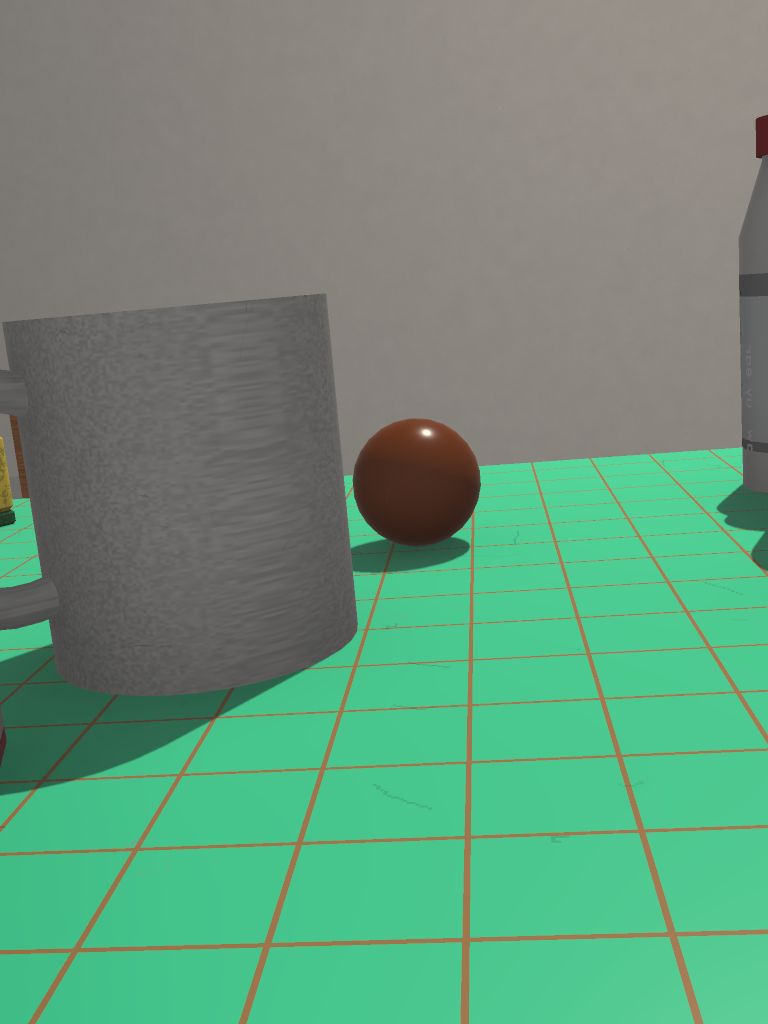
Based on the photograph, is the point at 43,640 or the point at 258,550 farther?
the point at 43,640

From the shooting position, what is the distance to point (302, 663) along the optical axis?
0.253 m

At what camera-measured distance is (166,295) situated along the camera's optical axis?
148.53 inches

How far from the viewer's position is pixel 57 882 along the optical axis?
0.549 ft

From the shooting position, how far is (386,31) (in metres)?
3.372

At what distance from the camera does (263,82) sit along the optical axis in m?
3.513

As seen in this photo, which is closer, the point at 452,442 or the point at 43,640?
the point at 43,640

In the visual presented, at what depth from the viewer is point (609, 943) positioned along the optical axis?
140mm

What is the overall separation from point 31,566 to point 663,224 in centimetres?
318.2

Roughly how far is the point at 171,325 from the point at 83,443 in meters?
0.033

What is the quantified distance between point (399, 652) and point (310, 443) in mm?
55

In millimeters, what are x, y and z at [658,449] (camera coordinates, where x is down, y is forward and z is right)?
(-200, 3426, 877)

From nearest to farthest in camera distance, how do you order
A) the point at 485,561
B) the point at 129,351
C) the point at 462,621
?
1. the point at 129,351
2. the point at 462,621
3. the point at 485,561

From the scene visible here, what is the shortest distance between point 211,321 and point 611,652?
116 millimetres

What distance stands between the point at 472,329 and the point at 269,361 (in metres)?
3.329

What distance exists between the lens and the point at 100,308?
3854 mm

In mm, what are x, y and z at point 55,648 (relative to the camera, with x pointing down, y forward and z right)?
(33, 262, -80)

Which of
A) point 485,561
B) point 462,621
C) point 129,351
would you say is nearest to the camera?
point 129,351

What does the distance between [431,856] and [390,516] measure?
0.608 feet

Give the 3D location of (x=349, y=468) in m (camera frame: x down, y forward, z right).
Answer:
(-0.151, 3.728, -0.120)

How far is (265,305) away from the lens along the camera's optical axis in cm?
23.6

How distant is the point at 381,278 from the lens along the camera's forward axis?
11.645 feet

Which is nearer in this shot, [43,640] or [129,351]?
[129,351]
